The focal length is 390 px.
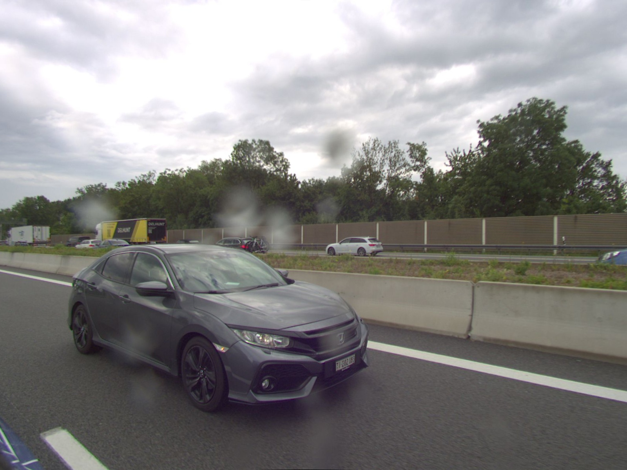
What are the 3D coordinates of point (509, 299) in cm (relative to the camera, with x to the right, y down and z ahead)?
(269, 85, 542)

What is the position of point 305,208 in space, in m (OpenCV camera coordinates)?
(-1.04, -3.42, 51.37)

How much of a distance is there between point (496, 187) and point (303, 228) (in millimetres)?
20484

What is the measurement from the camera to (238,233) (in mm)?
52222

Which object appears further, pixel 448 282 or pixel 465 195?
pixel 465 195

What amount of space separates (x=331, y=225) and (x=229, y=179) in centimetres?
2071

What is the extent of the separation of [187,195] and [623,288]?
67.7 m

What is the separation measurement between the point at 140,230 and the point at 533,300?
166 feet

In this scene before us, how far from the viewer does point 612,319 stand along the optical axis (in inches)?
184

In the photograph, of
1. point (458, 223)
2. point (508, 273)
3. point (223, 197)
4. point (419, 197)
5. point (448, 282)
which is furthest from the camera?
point (223, 197)

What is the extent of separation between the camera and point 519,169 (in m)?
36.4

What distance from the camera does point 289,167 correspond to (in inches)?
2385

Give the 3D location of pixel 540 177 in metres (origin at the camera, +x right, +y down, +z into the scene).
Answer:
(18.79, -4.64, 32.58)

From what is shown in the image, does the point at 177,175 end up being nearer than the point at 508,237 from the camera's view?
No

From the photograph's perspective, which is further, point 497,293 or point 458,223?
point 458,223

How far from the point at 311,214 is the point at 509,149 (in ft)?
76.5

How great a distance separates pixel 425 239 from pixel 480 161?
26.9 ft

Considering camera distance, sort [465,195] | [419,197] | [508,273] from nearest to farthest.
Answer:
1. [508,273]
2. [465,195]
3. [419,197]

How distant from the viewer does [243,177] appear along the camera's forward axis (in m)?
54.4

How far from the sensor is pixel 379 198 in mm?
45535

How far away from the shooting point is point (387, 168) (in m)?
48.4

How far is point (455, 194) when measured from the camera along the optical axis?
138 feet

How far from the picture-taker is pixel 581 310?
490 centimetres
